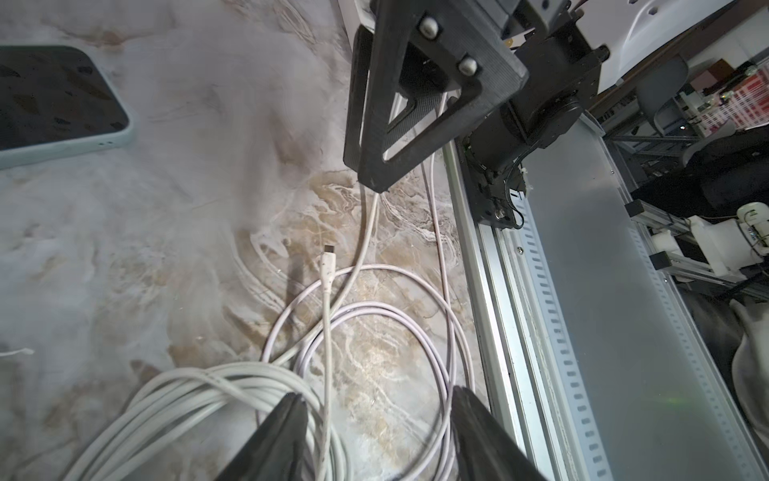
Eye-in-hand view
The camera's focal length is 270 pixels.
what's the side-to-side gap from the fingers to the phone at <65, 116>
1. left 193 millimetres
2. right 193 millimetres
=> 1.
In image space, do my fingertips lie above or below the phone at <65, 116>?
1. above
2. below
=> 2.
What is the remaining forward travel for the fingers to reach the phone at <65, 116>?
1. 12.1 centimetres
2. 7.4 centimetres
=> 1.
